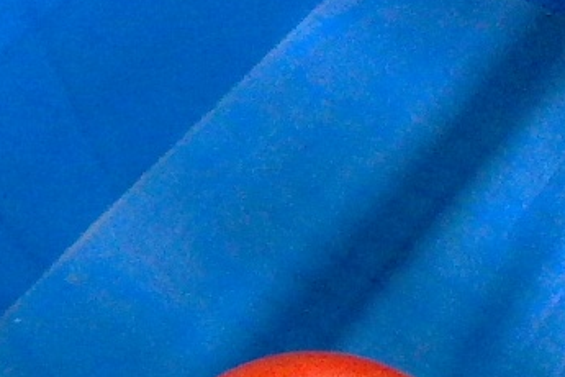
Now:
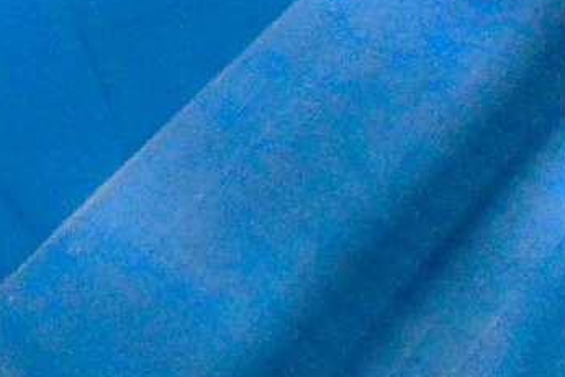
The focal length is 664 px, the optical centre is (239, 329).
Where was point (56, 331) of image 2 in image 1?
[56, 348]
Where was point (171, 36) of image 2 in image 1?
[150, 97]
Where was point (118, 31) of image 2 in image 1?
[104, 96]
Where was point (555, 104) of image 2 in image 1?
[484, 144]
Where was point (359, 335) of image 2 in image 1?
[314, 345]
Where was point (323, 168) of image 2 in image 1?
[284, 203]
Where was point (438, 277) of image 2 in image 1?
[381, 295]
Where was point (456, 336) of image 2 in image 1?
[396, 344]
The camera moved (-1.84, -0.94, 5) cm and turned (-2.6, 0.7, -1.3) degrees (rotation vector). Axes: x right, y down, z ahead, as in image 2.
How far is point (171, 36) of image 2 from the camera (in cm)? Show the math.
In image 1: (150, 97)
Lens distortion: small
Without the rotation = (150, 97) rotated by (2.6, -0.7, 1.3) degrees = (146, 60)
Disparity in x = 146 − 171 = -25 px
Pixels from centre = 146 − 239 = -93 px
Depth = (focal length × move right − pixels from centre × move ahead) / disparity = (664 × (-1.84) − (-93) × 5) / (-25) = (-1221.76 − (-465)) / (-25) = -756.76 / (-25) = 30.3 cm
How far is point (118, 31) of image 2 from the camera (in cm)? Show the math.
In image 1: (104, 96)
Lens distortion: small
Without the rotation = (104, 96) rotated by (2.6, -0.7, 1.3) degrees = (99, 58)
Disparity in y = 58 − 31 = 27 px
Pixels from centre = 58 − 329 = -271 px
Depth = (focal length × move down − pixels from centre × move ahead) / disparity = (664 × (-0.94) − (-271) × 5) / 27 = (-624.16 − (-1355)) / 27 = 730.84 / 27 = 27.1 cm
